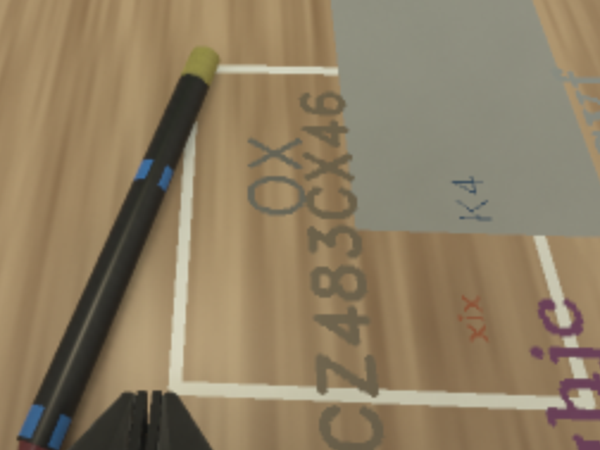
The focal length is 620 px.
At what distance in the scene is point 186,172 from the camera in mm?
153

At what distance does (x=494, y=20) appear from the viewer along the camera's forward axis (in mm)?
193

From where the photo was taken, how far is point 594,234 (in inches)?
6.26

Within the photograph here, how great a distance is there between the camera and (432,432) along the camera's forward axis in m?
0.131

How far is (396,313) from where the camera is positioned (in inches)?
5.61

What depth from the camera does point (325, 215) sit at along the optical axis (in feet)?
0.499

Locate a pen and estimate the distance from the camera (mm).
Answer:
[108, 279], 128 mm

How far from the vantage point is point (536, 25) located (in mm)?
193

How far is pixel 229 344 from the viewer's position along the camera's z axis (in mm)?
134
